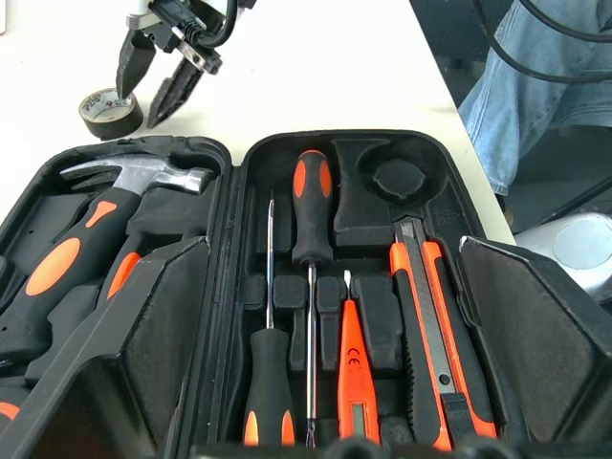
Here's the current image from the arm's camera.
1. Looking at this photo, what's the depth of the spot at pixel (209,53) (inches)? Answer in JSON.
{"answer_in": 10.5}
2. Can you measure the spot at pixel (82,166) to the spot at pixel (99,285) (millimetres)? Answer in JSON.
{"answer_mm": 105}
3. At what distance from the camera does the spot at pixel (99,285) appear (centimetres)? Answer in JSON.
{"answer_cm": 21.4}
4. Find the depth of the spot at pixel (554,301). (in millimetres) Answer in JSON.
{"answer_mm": 65}
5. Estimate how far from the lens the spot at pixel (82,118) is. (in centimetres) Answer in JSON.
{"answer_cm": 32.4}
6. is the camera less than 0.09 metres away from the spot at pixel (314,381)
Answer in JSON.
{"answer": false}
